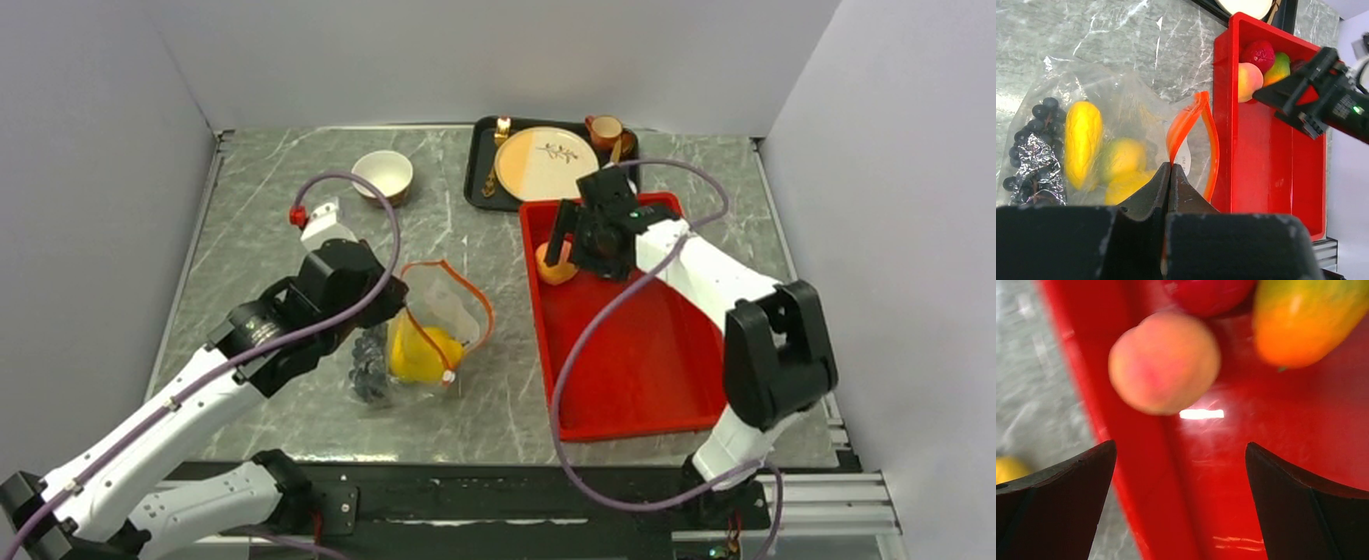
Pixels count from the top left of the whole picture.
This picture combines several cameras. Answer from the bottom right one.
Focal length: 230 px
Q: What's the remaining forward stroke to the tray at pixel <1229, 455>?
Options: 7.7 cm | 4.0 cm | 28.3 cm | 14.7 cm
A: 4.0 cm
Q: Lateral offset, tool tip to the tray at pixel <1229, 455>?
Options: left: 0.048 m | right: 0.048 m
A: right: 0.048 m
